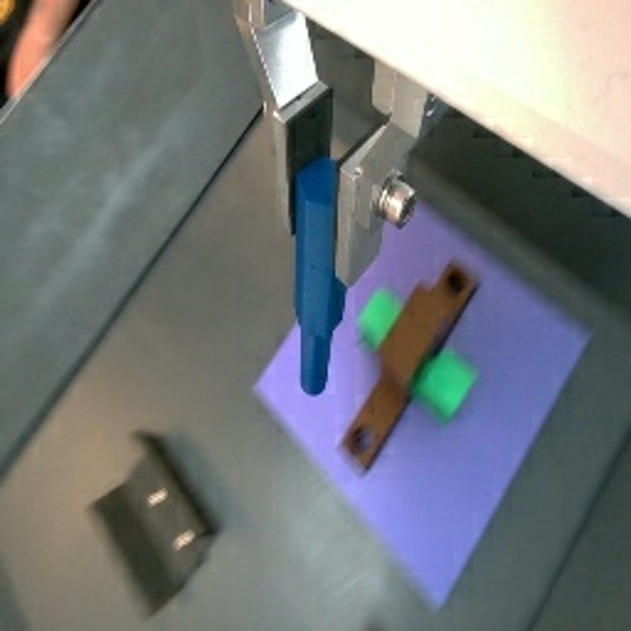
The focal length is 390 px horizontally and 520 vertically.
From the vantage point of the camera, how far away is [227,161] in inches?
22.03

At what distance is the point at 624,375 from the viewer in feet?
1.27

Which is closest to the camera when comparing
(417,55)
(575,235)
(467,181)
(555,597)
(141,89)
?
(417,55)

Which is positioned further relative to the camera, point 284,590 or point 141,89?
point 141,89

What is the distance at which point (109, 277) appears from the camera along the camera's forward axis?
0.52 meters

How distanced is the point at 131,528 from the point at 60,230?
297 mm

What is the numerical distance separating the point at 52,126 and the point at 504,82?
0.56m

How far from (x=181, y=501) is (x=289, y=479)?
0.383 ft

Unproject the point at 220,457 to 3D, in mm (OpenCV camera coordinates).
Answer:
(-104, 126, 454)

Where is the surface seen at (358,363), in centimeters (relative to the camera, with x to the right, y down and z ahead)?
(5.1, 3.7, 39.3)

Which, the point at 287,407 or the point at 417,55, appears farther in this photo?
the point at 287,407

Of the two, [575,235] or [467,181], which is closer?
[575,235]

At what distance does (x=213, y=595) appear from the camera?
1.373 ft

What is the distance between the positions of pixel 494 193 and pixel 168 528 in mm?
471

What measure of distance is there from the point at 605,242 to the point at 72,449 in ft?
2.10

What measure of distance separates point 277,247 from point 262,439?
0.19m

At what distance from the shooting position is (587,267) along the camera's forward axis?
1.311ft

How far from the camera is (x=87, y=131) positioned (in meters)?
0.49

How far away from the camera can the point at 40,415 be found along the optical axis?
516 millimetres

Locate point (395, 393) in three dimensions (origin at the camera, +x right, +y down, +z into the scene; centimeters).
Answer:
(8.3, 5.6, 36.7)

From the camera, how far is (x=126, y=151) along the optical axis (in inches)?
20.04

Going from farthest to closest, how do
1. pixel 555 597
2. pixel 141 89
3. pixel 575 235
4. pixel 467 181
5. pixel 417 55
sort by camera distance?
pixel 141 89
pixel 467 181
pixel 575 235
pixel 555 597
pixel 417 55

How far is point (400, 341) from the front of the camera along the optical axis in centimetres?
31.0
